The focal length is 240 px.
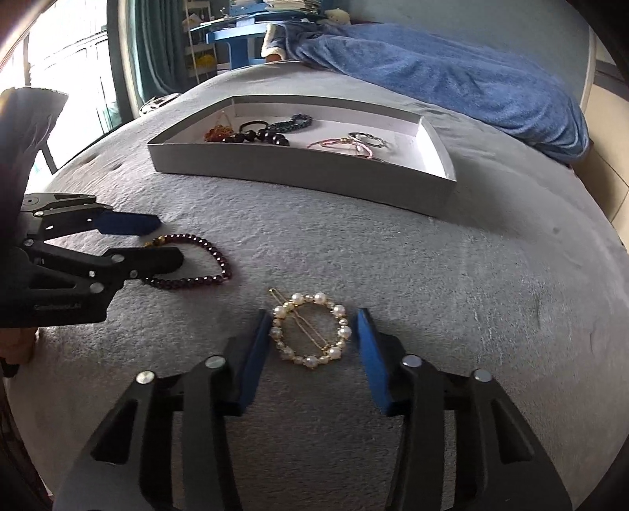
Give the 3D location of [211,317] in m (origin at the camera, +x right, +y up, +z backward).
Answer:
(-0.052, -0.031, -0.117)

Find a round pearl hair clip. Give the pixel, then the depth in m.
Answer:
(311, 330), 0.114 m

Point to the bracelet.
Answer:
(197, 260)

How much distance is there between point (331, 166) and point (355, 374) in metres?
0.14

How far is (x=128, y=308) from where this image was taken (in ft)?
0.37

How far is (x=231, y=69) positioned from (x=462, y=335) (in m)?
2.07

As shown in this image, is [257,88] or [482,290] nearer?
[482,290]

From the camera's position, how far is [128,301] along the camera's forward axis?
0.383 ft

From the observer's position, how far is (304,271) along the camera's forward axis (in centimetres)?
13.9

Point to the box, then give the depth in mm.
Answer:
(307,173), 180 mm

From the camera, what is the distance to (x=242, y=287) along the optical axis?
130mm

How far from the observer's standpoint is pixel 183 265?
13.9 centimetres

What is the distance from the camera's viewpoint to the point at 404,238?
161 mm

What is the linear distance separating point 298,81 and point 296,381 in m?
0.71

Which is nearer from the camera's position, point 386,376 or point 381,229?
point 386,376

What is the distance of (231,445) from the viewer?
0.248 feet

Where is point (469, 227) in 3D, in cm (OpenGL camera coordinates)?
(13.6, 2.6, -17.5)

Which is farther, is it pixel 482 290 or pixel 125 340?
pixel 482 290

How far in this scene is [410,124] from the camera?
0.914 feet

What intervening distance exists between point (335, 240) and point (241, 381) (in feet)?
0.36
